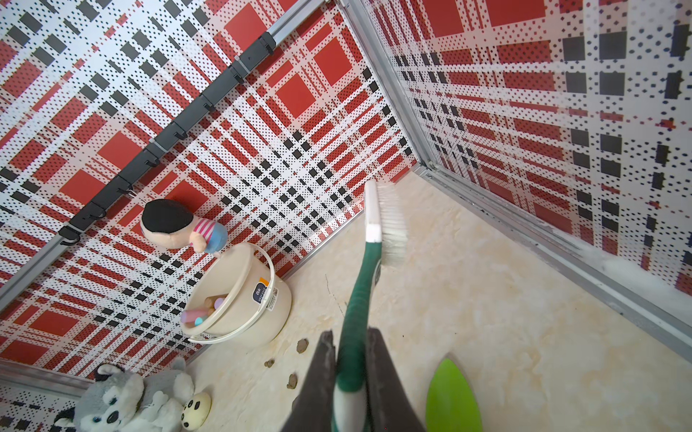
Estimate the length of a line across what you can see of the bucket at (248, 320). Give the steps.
Physical span ≈ 24.8 cm
Opposite edges: (203, 276), (276, 335)
Span in the image = √((276 − 203)² + (335 − 276)²) = 94 px
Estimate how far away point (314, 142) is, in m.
0.651
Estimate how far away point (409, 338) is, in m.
0.419
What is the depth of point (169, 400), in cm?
61.7
